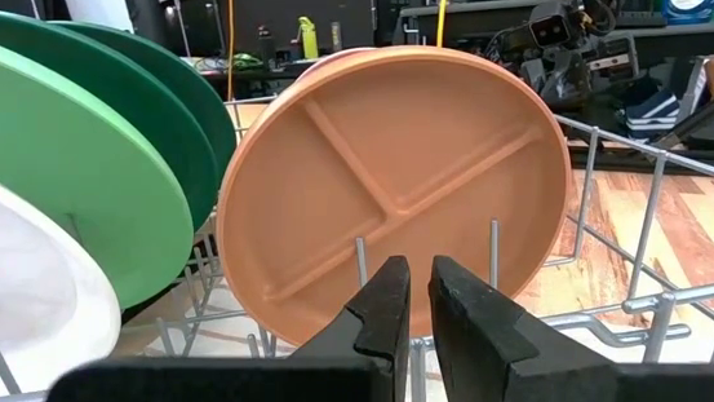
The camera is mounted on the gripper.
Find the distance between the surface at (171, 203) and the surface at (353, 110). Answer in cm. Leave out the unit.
13.6

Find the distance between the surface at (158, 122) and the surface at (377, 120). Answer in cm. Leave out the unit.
20.2

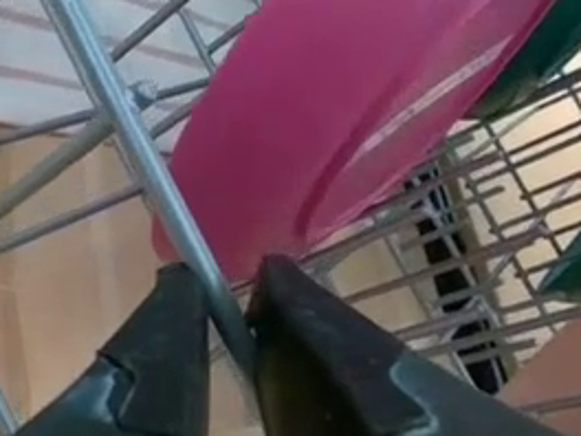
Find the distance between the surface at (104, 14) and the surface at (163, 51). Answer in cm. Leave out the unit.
4.1

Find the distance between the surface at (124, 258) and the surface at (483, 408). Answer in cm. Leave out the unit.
24.5

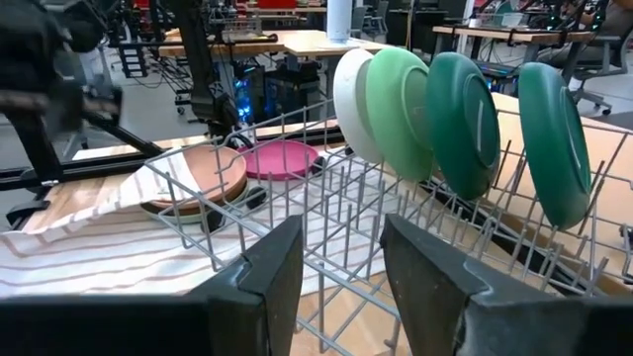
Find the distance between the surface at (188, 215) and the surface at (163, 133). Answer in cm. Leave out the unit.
306.0

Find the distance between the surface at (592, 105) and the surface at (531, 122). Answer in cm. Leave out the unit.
468.6

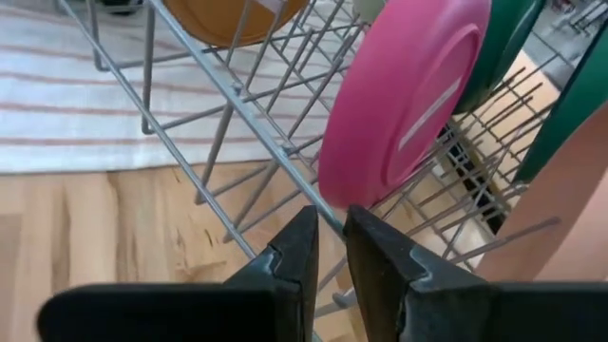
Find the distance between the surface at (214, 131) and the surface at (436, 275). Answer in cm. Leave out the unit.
27.8

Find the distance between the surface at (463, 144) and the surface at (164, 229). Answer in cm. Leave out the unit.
45.5

